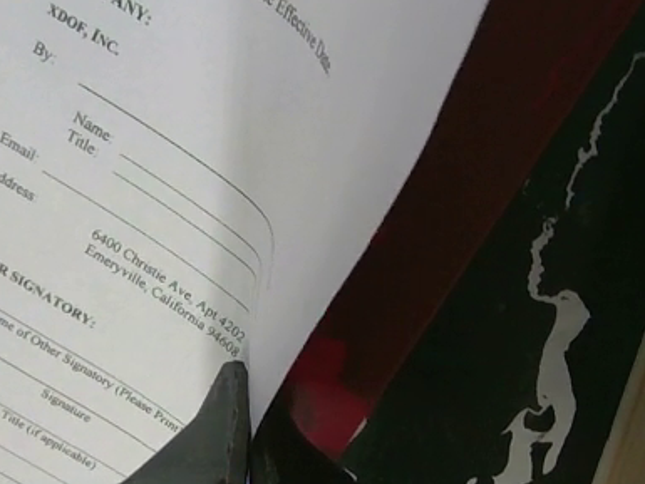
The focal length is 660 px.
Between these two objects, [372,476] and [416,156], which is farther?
[372,476]

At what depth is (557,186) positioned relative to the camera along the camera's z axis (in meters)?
0.138

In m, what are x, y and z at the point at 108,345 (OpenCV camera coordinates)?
(-0.054, 0.026, 0.159)

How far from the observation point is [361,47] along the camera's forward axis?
13.4 centimetres

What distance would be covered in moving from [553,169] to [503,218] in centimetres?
1.3

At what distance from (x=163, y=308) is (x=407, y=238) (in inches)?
2.33

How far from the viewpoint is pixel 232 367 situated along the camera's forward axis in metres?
0.144

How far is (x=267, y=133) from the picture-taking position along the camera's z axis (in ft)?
0.460

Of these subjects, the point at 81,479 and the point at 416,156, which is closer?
the point at 416,156

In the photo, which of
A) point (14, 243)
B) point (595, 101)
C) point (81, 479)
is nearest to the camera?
point (595, 101)

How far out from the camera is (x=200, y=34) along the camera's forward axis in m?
0.136

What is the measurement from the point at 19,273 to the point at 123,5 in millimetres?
68

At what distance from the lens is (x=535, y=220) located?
14.0 cm

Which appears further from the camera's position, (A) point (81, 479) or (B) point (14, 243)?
(A) point (81, 479)

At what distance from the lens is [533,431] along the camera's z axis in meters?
0.153

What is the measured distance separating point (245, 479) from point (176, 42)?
0.298ft

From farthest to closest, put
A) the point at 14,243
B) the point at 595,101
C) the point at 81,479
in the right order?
the point at 81,479 → the point at 14,243 → the point at 595,101

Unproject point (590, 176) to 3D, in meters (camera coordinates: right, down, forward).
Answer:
(0.052, -0.013, 0.136)

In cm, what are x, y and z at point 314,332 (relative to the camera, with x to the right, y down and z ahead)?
(-0.2, 2.1, 15.2)

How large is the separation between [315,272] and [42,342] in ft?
0.243

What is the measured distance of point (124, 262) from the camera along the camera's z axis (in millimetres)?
151

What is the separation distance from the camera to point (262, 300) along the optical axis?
0.493 feet

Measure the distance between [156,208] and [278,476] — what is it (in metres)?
0.081
